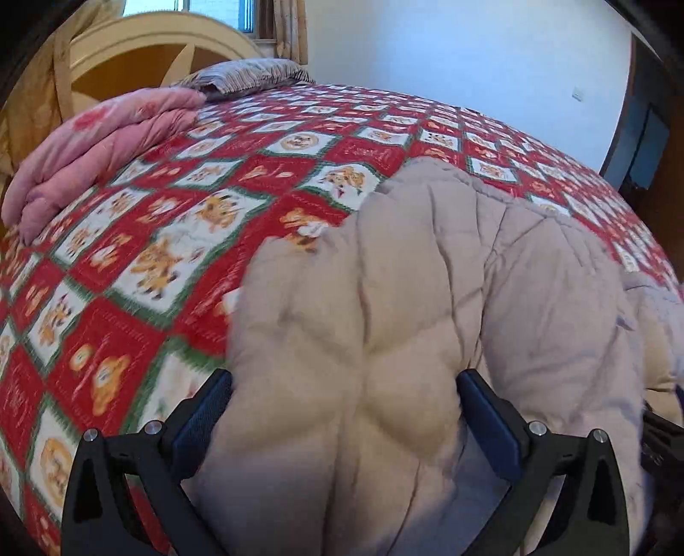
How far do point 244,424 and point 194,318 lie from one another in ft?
0.297

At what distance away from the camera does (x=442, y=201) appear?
0.150 metres

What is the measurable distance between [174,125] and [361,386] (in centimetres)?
65.3

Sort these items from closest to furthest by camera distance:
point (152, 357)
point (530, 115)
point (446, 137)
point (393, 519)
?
point (393, 519)
point (152, 357)
point (446, 137)
point (530, 115)

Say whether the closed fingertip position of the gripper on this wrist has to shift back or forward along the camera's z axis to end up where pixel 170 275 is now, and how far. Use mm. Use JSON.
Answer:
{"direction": "forward", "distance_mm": 34}

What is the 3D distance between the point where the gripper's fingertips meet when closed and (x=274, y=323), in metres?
0.042

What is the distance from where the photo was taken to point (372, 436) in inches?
3.33

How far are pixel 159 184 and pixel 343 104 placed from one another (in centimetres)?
53.3

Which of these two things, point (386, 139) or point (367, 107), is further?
point (367, 107)

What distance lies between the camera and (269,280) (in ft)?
0.418

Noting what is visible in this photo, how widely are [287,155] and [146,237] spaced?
0.664 feet

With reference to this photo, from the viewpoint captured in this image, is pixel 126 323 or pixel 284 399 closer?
pixel 284 399

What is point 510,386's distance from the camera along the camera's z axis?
3.87 inches

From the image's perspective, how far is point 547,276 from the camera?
0.114 m

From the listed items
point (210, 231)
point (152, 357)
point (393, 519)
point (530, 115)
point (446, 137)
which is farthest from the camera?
point (530, 115)

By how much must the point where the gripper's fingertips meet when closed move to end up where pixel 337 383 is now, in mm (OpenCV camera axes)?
(-2, -2, -37)

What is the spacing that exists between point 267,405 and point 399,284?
7.4 cm

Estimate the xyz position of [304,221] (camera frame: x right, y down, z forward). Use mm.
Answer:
(-33, -60, 209)

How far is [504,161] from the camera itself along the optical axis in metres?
0.393

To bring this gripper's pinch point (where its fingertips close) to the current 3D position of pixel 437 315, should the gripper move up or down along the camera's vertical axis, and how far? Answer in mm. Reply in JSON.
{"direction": "up", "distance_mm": 25}

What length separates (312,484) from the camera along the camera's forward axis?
0.072 metres

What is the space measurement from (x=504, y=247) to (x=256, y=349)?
0.476 feet

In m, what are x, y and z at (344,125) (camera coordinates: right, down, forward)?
(0.000, -0.291, 0.389)

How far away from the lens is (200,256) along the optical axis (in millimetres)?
177

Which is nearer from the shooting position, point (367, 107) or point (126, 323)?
point (126, 323)

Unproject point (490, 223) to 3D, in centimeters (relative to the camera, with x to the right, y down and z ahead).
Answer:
(9.4, -4.6, 14.6)

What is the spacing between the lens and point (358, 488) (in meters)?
0.073
